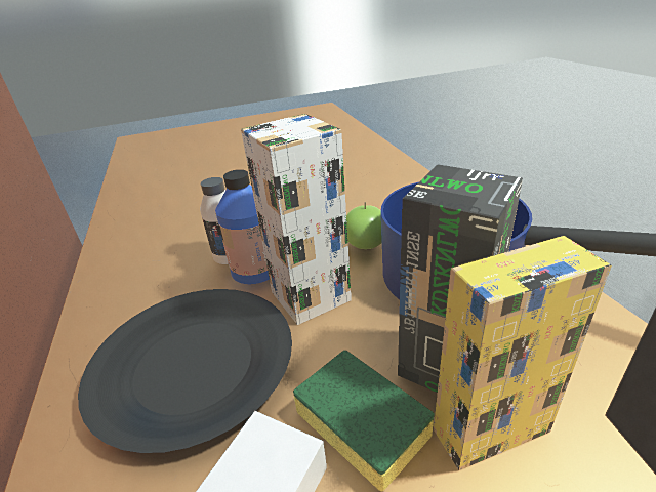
When pixel (434, 377) and the bottle located at (241, 230) are compared by distance to the camera, the closer is pixel (434, 377).
Checking pixel (320, 306) against the box located at (301, 212), the farther from the camera turns out to be pixel (320, 306).
The plate located at (185, 370) is at a depth of 43.5 cm.
From the lens, pixel (126, 186) is about 86.5 cm away.
The segment joining the bottle located at (241, 230) and the box located at (301, 212) has a length of 12.4 cm.
Between pixel (287, 356) and pixel (0, 191), the one lying at greater depth is pixel (0, 191).
The straight-line distance between the plate located at (185, 370) and pixel (434, 377) is 25.2 cm.
